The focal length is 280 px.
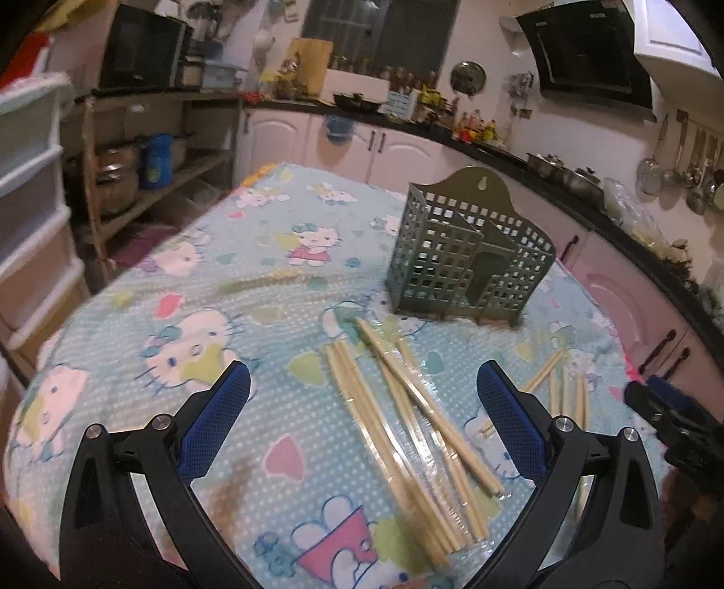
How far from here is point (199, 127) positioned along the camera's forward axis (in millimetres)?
1281

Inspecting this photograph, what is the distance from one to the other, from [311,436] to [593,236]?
0.79 meters

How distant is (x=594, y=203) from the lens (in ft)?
1.95

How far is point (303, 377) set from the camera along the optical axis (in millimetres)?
203

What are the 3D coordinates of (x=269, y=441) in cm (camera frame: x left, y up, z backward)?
(5.9, -9.8, -15.4)

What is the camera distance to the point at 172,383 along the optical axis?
0.16 meters

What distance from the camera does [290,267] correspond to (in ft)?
1.02

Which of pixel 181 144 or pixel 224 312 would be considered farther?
pixel 181 144

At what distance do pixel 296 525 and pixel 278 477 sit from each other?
0.03 m

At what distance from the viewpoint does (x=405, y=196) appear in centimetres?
66.4

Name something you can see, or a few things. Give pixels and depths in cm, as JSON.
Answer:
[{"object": "green holder", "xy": [471, 258], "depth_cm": 26.2}, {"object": "tabletop", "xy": [136, 281], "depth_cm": 22.0}]

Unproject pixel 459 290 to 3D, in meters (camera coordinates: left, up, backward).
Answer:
(-0.105, -0.001, -0.288)

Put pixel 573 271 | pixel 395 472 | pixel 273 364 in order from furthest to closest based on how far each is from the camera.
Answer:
pixel 573 271
pixel 273 364
pixel 395 472

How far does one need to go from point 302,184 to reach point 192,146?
1.36 meters

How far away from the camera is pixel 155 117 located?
0.94 meters

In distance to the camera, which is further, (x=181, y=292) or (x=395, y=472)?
(x=181, y=292)

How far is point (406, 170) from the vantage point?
1.60m

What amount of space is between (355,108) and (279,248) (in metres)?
1.46
